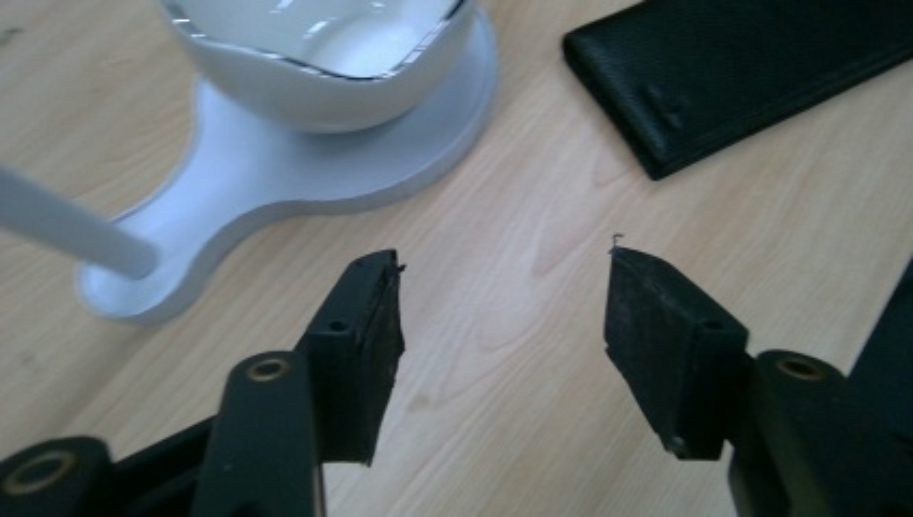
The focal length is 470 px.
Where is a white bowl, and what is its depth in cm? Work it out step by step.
Position in the image: (324, 91)
Endpoints: (197, 66), (451, 66)
Apparent span = 451 - 197 = 254 px
Actual span ~ 10.2 cm
Distance from the camera = focal length * actual span / apparent span = 470 * 10.2 / 254 = 18.9 cm
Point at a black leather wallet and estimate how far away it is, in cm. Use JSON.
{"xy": [698, 70], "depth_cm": 23.5}
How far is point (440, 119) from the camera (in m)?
0.24
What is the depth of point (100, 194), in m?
0.26
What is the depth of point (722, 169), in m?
0.23
